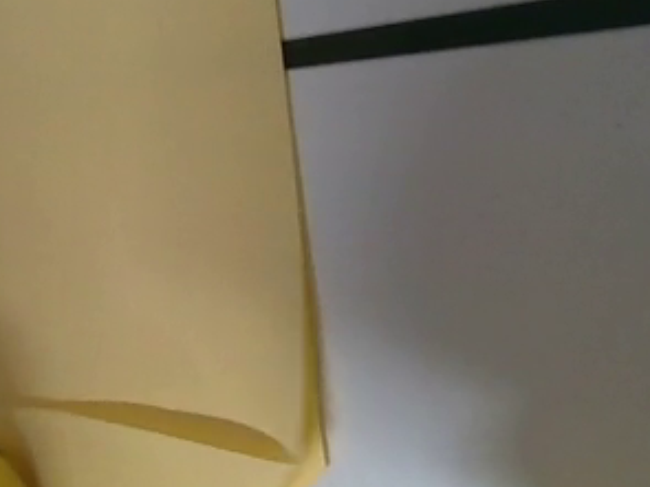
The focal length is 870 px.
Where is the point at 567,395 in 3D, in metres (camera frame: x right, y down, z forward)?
(0.025, 0.016, 0.098)

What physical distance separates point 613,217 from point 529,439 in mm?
27

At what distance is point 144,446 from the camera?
151 mm

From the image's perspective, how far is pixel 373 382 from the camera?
11.5 centimetres

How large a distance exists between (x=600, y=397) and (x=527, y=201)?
22mm

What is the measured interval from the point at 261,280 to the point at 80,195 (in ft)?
0.152

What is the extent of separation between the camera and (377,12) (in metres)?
0.106

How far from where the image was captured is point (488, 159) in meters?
0.100

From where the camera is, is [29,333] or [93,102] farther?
[29,333]

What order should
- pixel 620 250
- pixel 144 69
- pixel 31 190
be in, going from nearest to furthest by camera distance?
1. pixel 620 250
2. pixel 144 69
3. pixel 31 190

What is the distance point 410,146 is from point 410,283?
1.6 centimetres

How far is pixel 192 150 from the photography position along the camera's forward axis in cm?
13.1

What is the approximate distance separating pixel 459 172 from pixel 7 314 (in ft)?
0.371

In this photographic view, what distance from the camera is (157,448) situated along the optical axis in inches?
5.83

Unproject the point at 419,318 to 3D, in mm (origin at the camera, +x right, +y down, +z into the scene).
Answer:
(11, 9, 109)

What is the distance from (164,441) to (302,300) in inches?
1.73

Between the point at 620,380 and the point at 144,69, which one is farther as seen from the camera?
the point at 144,69

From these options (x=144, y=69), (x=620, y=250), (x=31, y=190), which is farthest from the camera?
(x=31, y=190)

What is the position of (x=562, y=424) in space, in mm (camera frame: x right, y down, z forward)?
(25, 19, 99)

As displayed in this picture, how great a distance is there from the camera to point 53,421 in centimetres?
17.0

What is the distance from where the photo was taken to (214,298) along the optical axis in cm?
13.3

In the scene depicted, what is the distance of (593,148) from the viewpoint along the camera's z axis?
0.302ft

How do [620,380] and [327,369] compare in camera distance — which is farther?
[327,369]
